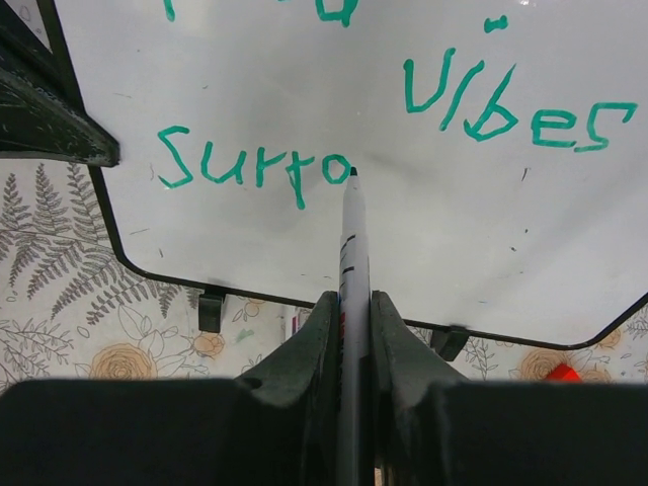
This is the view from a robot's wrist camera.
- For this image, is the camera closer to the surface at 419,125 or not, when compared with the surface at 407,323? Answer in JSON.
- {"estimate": true}
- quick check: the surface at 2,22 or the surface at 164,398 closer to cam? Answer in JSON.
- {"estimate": "surface at 164,398"}
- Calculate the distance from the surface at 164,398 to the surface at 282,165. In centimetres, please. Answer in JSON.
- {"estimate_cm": 16.7}
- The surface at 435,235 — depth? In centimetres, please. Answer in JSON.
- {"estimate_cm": 21.4}
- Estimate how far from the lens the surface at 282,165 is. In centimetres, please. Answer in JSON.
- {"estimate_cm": 19.4}
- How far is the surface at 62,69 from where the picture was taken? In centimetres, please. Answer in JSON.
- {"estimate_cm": 17.3}
